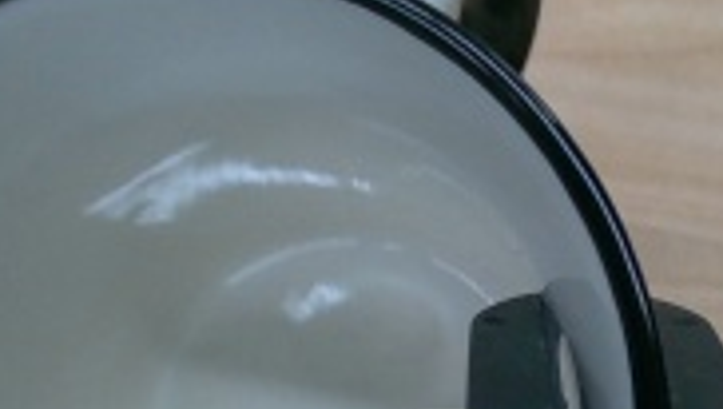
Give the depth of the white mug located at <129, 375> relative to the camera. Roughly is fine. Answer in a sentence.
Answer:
The depth is 137 mm.
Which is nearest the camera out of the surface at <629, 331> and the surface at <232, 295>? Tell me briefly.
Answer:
The surface at <629, 331>, I think.
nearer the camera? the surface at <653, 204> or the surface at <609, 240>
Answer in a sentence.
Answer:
That's the surface at <609, 240>.
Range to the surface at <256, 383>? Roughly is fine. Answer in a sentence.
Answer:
That's 141 mm.
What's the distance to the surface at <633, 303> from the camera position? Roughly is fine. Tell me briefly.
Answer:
Depth: 81 mm.
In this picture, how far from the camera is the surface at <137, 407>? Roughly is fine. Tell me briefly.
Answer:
About 139 mm.
